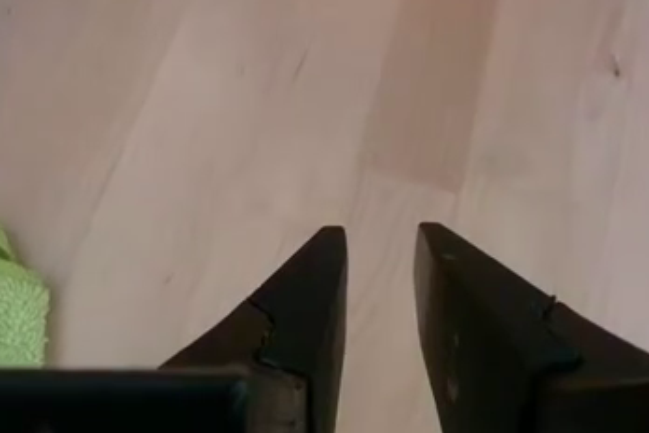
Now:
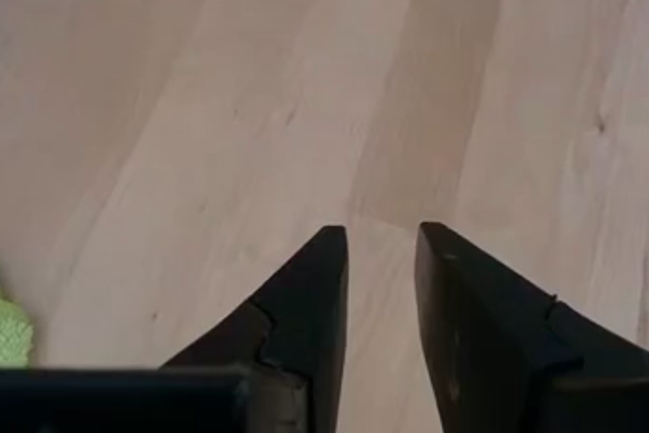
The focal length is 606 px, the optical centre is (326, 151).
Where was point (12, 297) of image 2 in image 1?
[26, 262]
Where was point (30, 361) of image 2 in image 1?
[48, 324]
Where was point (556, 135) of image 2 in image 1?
[569, 82]
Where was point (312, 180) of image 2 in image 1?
[320, 137]
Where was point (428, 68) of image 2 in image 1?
[434, 19]
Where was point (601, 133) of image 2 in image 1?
[616, 78]
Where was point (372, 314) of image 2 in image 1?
[386, 268]
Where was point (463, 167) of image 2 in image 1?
[474, 117]
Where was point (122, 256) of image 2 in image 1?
[133, 220]
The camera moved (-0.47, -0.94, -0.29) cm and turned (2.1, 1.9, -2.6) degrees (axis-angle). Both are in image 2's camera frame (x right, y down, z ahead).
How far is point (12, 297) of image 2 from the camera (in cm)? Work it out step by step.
Match in image 1: (26, 262)
Lens distortion: small
Corrected for the turn = (26, 262) rotated by (-2.1, -1.9, 2.6) degrees = (-7, 273)
Parallax in y = 273 - 297 = -24 px
Pixels from centre = 273 - 151 = 122 px
Depth = (focal length * move down - pixels from centre * move ahead) / parallax = (606 * (-0.94) - 122 * (-0.29)) / (-24) = (-569.64 - (-35.38)) / (-24) = -534.26 / (-24) = 22.3 cm
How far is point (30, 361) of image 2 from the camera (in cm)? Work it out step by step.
Match in image 1: (48, 324)
Lens distortion: small
Corrected for the turn = (48, 324) rotated by (-2.1, -1.9, 2.6) degrees = (12, 338)
Parallax in y = 338 - 361 = -23 px
Pixels from centre = 338 - 151 = 187 px
Depth = (focal length * move down - pixels from centre * move ahead) / parallax = (606 * (-0.94) - 187 * (-0.29)) / (-23) = (-569.64 - (-54.23)) / (-23) = -515.41 / (-23) = 22.4 cm
